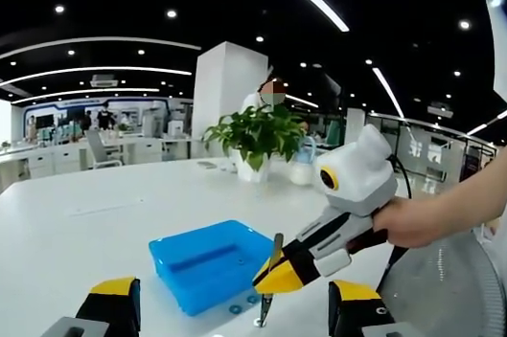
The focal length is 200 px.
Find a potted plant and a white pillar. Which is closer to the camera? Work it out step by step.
Potted plant: at (265, 131), depth ≈ 70.6 cm
White pillar: at (230, 71), depth ≈ 280.8 cm
Compare the depths: 70.6 < 280.8
Closer: potted plant
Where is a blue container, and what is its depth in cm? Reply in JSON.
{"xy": [209, 264], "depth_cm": 31.6}
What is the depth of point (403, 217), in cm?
14.7
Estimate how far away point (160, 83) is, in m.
4.629
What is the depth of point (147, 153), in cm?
250.4
